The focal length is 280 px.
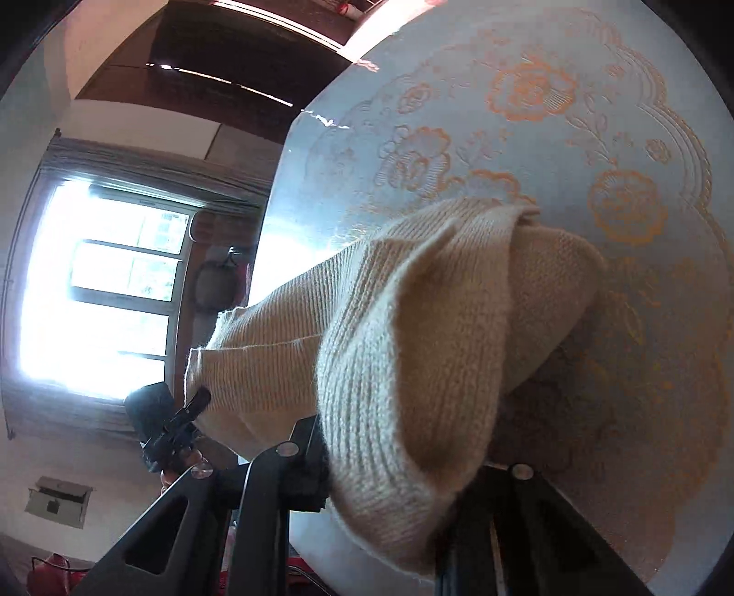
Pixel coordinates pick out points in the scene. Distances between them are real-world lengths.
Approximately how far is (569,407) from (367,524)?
0.476 ft

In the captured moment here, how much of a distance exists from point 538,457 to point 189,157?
2974mm

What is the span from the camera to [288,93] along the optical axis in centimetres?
237.5

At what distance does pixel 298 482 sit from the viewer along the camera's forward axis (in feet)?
0.230

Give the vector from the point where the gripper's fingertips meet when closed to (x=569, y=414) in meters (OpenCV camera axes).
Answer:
(0.130, 0.022, 0.006)

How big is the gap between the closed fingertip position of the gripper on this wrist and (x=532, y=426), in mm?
120

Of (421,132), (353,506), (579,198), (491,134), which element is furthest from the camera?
(421,132)

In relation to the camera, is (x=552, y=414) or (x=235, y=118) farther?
(x=235, y=118)

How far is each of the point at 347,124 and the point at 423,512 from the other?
21.35 inches

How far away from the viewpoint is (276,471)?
0.071m

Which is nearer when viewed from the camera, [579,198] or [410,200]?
[579,198]

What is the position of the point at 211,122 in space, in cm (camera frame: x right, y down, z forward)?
(-151.6, -202.2, 202.7)

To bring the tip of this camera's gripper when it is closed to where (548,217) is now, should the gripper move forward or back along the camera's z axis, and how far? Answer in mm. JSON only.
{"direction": "forward", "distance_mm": 35}

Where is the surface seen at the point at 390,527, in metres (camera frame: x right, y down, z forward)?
(0.009, 0.060, 0.066)

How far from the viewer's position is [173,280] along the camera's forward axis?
6.973ft

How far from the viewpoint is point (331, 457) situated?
80mm

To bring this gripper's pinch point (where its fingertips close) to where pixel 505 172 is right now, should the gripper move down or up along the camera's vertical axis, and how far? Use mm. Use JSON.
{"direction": "up", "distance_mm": 164}

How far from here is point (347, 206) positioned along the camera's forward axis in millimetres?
375

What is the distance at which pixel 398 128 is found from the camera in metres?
0.309

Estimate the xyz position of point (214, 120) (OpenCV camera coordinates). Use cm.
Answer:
(-149.4, -205.0, 204.7)

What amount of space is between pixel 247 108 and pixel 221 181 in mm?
1085

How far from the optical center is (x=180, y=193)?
1.905 meters

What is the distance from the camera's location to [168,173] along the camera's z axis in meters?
1.767

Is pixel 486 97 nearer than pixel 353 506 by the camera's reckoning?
No

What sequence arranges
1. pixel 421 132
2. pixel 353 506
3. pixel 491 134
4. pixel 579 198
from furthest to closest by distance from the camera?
pixel 421 132 → pixel 491 134 → pixel 579 198 → pixel 353 506

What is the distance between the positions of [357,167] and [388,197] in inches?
4.28
